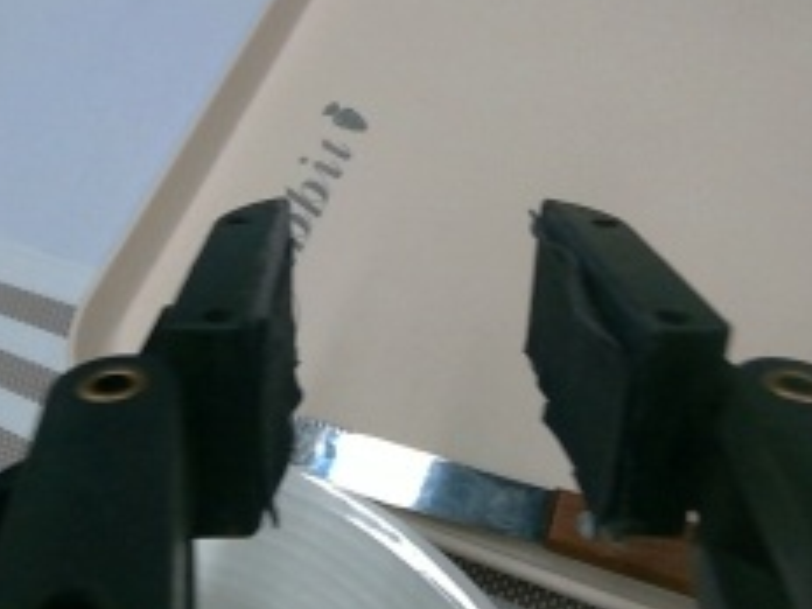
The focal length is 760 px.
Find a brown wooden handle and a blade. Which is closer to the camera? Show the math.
Brown wooden handle: pixel (656, 561), depth ~ 15.4 cm
Blade: pixel (365, 463), depth ~ 19.2 cm
Compare the depths: 15.4 < 19.2
Answer: brown wooden handle
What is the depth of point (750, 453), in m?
0.069
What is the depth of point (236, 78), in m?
0.277
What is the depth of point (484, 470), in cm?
18.4
